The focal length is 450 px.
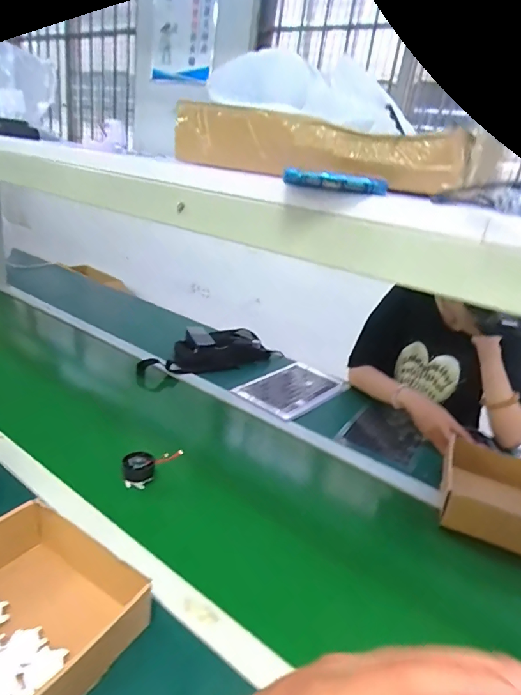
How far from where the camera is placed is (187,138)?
21.63 inches

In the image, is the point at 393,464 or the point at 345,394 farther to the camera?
the point at 345,394

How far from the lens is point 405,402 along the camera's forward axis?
1007mm

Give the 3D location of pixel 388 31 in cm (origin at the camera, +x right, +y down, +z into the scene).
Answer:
(48.1, -118.6, 168.3)

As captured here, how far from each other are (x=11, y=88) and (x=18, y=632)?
0.775m

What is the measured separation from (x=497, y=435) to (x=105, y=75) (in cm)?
220.7

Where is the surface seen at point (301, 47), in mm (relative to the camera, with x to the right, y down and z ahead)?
(168, -1226, 1832)

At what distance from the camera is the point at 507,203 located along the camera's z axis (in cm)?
34.0

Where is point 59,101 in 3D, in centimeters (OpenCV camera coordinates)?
(-106.6, -130.7, 237.8)

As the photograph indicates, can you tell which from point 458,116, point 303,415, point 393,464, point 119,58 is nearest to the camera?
point 393,464

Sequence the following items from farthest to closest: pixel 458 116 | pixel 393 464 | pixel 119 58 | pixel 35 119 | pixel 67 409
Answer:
pixel 119 58 > pixel 458 116 > pixel 67 409 > pixel 393 464 > pixel 35 119

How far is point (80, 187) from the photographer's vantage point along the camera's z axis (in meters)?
0.569

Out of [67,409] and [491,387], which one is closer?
[491,387]

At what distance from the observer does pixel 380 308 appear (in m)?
1.163

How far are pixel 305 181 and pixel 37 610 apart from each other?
1.786ft

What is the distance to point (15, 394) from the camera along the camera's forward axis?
1293 millimetres

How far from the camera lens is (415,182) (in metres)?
0.461

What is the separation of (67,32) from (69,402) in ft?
5.246

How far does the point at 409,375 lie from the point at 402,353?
0.196 ft

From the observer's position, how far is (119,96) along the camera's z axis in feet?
6.954

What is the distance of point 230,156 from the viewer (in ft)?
1.808

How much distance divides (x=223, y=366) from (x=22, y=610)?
745 millimetres

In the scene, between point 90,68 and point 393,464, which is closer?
point 393,464
